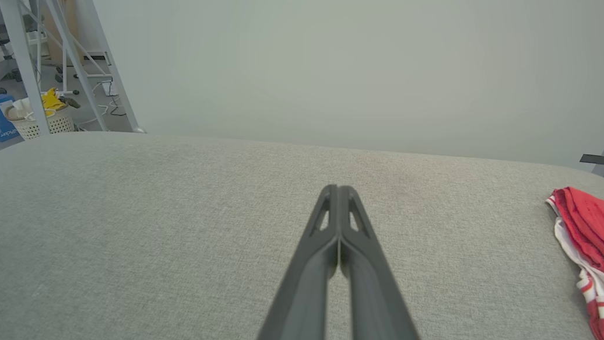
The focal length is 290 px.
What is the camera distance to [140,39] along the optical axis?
2.364ft

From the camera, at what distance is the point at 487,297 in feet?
0.732

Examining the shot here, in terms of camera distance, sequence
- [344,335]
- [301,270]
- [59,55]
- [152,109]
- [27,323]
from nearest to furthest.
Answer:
[301,270], [344,335], [27,323], [152,109], [59,55]

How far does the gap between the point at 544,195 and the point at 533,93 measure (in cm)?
29.5

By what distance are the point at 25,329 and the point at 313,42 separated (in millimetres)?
584

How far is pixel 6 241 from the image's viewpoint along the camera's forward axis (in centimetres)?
31.8

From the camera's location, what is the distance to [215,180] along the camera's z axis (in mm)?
387

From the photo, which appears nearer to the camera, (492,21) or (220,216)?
(220,216)

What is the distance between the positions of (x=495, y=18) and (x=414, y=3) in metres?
0.145

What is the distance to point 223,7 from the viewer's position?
61.4cm

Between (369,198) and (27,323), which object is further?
(369,198)

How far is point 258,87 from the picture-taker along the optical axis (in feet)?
2.268

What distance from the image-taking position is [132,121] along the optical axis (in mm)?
885

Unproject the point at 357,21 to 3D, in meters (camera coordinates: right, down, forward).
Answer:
(0.107, -0.289, 0.546)

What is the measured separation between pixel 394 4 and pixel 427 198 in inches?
15.13

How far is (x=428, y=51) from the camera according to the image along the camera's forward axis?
53.5 centimetres

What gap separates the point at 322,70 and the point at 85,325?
55.6cm

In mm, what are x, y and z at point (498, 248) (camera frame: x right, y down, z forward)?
(194, 78, 266)

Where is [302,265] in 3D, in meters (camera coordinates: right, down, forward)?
(0.000, 0.024, 0.072)

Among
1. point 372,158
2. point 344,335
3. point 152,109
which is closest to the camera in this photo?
point 344,335

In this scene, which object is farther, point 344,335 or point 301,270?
point 344,335

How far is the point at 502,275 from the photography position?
0.240m

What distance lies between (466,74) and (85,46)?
343.1 centimetres
